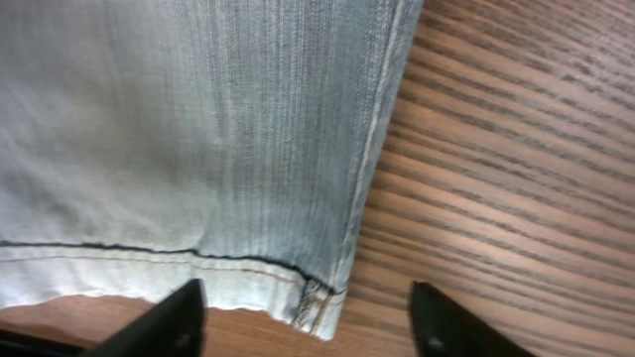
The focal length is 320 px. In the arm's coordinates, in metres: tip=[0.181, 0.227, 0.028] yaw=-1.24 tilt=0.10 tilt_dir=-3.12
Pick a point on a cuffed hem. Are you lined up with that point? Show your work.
Cuffed hem: at (47, 273)
Where the gripper would land: (317, 217)
Gap right in the picture ≈ -0.130 m
Gap up in the picture ≈ -0.040 m
Picture right, in the arm's axes = (cos(yaw), sin(yaw)) = (cos(-1.24), sin(-1.24)) = (0.325, -0.946)
Picture up, in the arm's axes = (-sin(yaw), cos(yaw)) = (0.946, 0.325)
Move = gap right × picture right + gap up × picture up = -0.130 × (0.325, -0.946) + (-0.040) × (0.946, 0.325) = (-0.080, 0.110) m
Target = tip + move = (0.181, 0.227) + (-0.080, 0.110) = (0.101, 0.337) m
Length of the move = √((-0.080)² + 0.110²) = 0.136 m
Lined up (within 0.02 m)? 0.136 ≥ 0.02, so no
